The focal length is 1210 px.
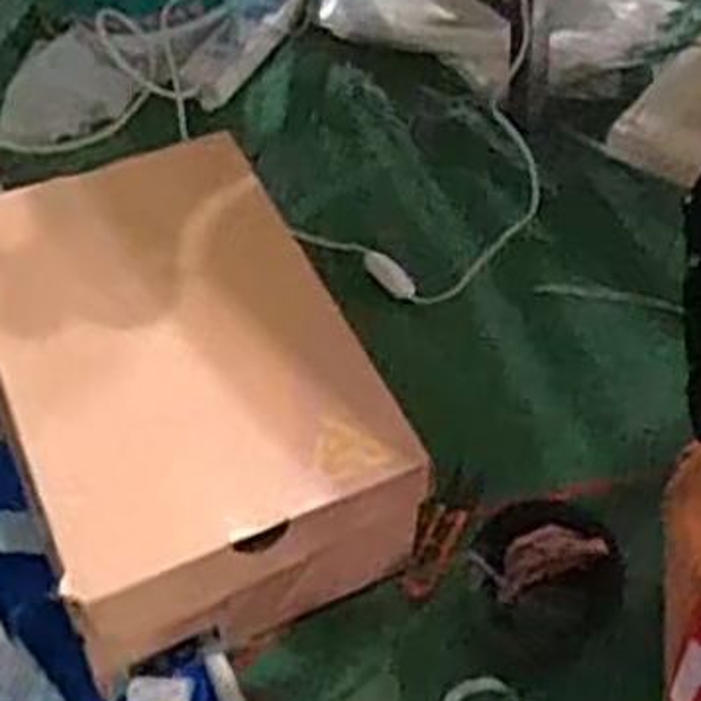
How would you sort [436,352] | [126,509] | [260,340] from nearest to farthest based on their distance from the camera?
[126,509] → [260,340] → [436,352]

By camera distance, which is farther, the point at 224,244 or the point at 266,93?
the point at 266,93

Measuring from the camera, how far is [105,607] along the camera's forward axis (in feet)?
2.56

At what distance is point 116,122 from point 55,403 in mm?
477

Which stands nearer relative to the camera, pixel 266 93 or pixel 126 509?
pixel 126 509

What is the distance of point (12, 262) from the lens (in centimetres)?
95.1

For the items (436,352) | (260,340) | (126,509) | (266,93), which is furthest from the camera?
(266,93)

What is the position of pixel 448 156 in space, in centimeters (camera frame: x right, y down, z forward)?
(10.2, -20.2, 124.2)

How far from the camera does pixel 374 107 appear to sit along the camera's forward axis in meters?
1.30

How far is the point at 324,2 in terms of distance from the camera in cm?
136.3

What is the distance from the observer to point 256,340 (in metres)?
0.91

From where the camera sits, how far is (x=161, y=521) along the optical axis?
0.80 meters

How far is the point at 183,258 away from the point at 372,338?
196mm

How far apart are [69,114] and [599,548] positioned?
0.71 meters

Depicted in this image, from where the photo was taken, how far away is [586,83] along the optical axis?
1.23m

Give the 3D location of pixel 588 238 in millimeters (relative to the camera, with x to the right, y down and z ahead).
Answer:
(221, -104, 1112)

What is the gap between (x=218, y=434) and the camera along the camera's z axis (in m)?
0.85

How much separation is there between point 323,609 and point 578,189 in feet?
1.56

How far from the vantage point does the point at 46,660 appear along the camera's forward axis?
86.1 centimetres

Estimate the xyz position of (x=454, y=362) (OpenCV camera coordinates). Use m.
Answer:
(0.092, 0.010, 1.075)

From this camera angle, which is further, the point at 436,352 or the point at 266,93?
the point at 266,93

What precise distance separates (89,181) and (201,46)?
36.4 centimetres
